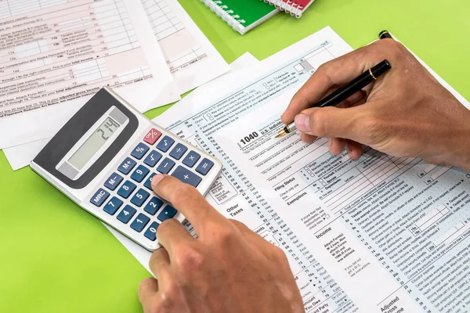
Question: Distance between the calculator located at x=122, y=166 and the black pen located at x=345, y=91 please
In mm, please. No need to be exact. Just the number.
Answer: 186

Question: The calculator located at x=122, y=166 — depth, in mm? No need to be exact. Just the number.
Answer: 539

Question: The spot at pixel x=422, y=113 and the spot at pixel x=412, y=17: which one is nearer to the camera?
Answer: spot at pixel x=422, y=113

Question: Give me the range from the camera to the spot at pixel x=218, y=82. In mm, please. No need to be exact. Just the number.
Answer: 601

